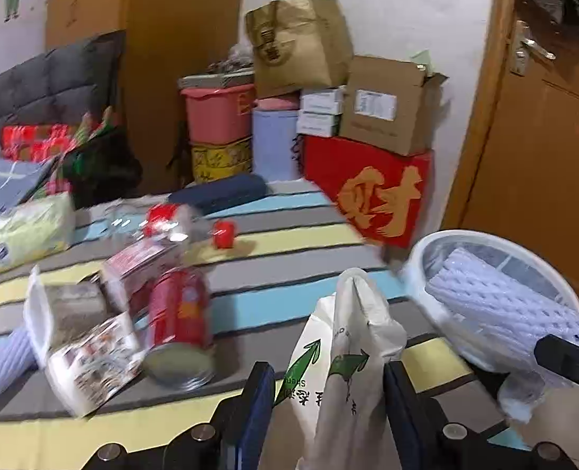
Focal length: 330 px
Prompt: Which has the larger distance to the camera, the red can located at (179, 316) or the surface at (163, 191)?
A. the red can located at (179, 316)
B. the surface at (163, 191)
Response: B. the surface at (163, 191)

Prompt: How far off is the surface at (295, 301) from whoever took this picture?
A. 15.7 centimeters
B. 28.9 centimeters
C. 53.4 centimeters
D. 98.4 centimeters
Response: B. 28.9 centimeters

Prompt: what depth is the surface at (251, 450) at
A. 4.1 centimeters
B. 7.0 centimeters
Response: B. 7.0 centimeters

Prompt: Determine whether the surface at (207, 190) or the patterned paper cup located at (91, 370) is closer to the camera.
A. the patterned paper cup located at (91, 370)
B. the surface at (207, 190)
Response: A. the patterned paper cup located at (91, 370)

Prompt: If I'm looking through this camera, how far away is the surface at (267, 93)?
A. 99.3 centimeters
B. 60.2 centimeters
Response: A. 99.3 centimeters

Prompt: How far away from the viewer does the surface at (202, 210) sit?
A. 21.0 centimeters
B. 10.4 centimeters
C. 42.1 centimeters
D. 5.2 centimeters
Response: C. 42.1 centimeters

